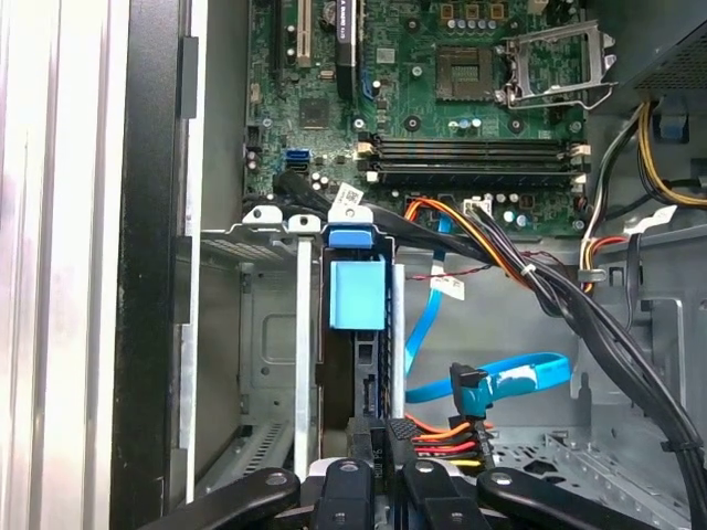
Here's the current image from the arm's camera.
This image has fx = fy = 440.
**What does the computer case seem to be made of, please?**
The case seems to be made of grey sheet metal.

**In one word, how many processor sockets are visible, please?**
One

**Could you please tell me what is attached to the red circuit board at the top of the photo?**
The circuit board is actually green, and it has memory slots and a processor socket on it.

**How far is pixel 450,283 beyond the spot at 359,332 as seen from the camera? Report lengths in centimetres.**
9.3 cm.

